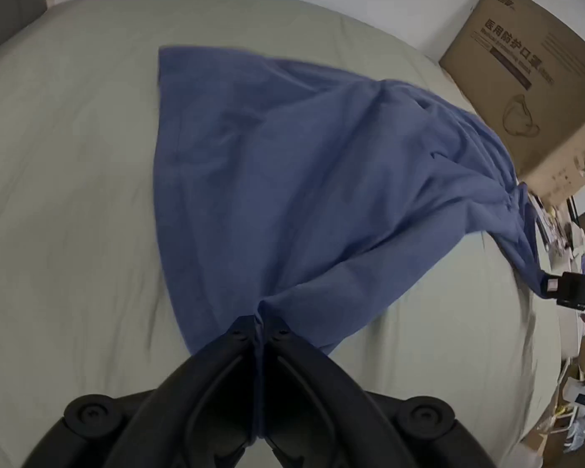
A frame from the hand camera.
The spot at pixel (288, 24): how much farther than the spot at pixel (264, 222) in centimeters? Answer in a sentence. From the camera, the spot at pixel (288, 24) is more distant than the spot at pixel (264, 222) by 13.5 centimeters.
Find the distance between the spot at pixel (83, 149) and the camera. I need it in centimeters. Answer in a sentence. From where the picture was taken, the spot at pixel (83, 149) is about 11.9 centimeters away.
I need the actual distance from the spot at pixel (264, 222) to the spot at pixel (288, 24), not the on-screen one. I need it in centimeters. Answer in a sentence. Measured point to point, the spot at pixel (264, 222) and the spot at pixel (288, 24) are 39.4 centimeters apart.
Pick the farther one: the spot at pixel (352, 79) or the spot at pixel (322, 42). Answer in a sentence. Seen from the camera, of the spot at pixel (352, 79) and the spot at pixel (322, 42) the further one is the spot at pixel (322, 42).
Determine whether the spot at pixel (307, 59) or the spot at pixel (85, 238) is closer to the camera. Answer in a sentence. From the camera's viewpoint, the closer of the spot at pixel (307, 59) and the spot at pixel (85, 238) is the spot at pixel (85, 238).
